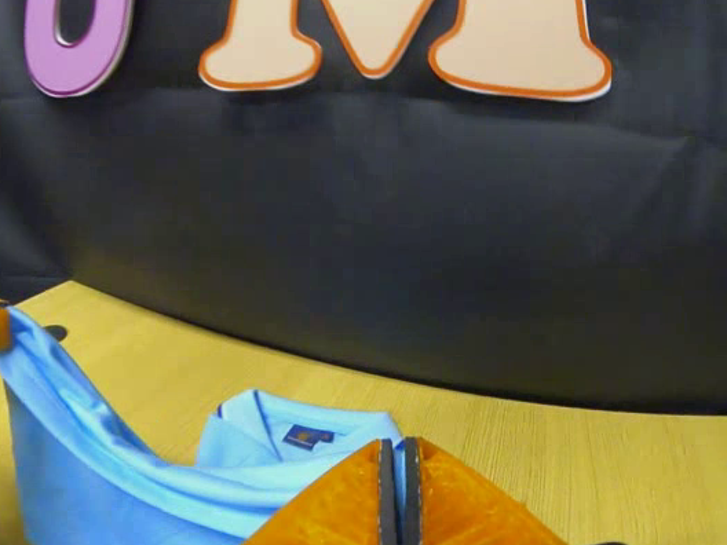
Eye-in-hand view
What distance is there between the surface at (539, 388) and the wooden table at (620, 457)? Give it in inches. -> Around 4.9 inches.
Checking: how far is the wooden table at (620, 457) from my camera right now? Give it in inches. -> Around 13.1 inches.
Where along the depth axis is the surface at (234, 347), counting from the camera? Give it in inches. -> Around 20.7 inches.
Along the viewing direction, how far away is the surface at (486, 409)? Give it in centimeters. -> Around 42.6 centimeters.
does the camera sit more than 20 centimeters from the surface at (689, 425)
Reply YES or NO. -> YES.
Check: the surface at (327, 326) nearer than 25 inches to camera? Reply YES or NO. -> YES.
